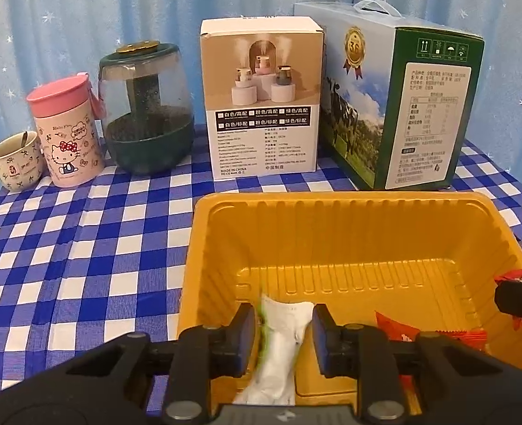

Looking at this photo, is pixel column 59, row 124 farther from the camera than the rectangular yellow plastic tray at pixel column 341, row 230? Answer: Yes.
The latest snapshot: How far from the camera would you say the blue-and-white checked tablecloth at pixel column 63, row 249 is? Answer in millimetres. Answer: 335 millimeters.
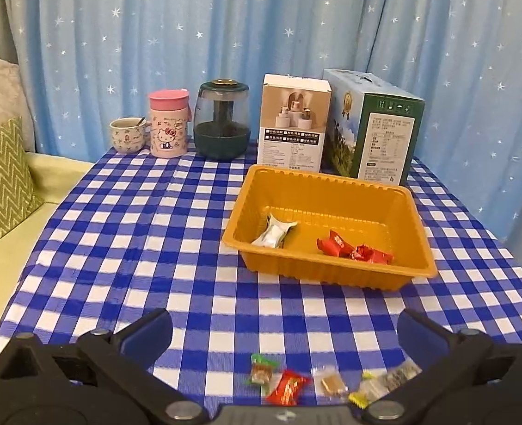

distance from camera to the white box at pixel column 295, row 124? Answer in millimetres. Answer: 671 millimeters.
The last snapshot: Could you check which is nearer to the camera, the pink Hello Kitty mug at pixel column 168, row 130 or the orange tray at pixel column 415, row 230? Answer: The orange tray.
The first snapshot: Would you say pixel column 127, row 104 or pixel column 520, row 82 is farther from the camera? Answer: Pixel column 520, row 82.
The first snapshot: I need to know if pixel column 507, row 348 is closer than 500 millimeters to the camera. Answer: Yes.
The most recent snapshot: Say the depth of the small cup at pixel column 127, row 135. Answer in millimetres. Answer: 724 millimeters.
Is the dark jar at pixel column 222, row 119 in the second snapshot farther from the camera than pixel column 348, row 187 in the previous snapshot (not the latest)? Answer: Yes.
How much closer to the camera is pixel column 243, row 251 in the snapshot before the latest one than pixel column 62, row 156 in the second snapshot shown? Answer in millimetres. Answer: 920 millimeters.
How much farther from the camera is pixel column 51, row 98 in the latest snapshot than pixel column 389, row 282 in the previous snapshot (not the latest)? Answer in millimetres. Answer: 808 millimeters.
